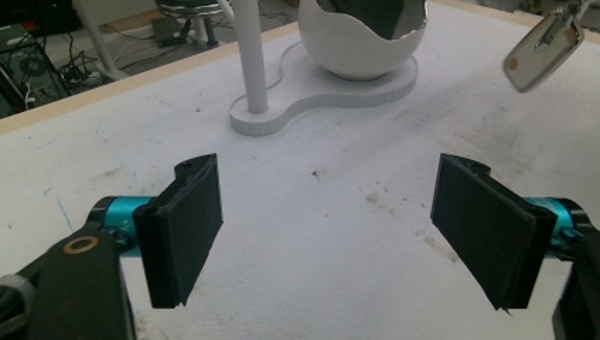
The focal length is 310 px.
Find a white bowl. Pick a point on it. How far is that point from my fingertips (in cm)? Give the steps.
Where the fingertips would meet: pixel (326, 190), depth ≈ 11.4 cm
White bowl: pixel (358, 55), depth ≈ 29.9 cm
Ahead = object depth − fingertip depth = 29.9 − 11.4 = 18.5 cm
Right of the fingertips ≈ 4.7 cm
Down from the fingertips ≈ -11.9 cm
Distance = √(ahead² + right² + down²) = √(18.5² + 4.7² + (-11.9)²) = 22.5 cm
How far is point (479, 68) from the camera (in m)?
0.39
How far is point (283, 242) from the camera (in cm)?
21.3
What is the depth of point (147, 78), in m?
0.38
